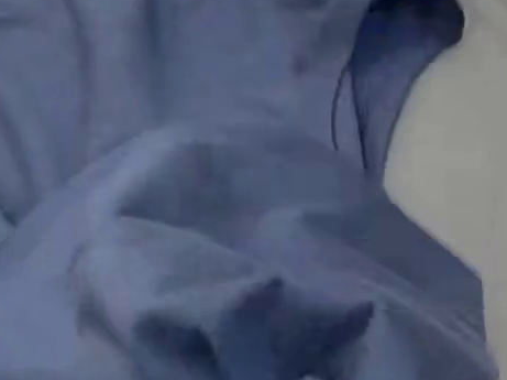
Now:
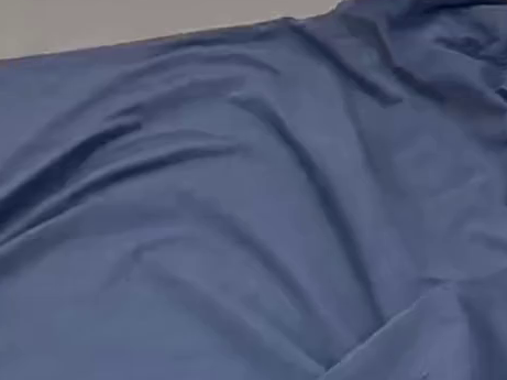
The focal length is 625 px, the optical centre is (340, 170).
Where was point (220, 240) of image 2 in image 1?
out of view
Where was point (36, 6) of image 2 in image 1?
out of view
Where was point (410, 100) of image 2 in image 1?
out of view
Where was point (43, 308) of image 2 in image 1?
out of view
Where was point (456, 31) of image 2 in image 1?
out of view
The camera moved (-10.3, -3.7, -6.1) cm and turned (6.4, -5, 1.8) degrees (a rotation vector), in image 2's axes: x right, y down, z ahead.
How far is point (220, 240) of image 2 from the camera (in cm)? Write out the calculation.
Same point in image 1: out of view, so can't triangulate
Estimated depth ~ 39.6 cm
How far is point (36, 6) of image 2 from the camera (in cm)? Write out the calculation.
Same point in image 1: out of view, so can't triangulate
Estimated depth ~ 74.6 cm
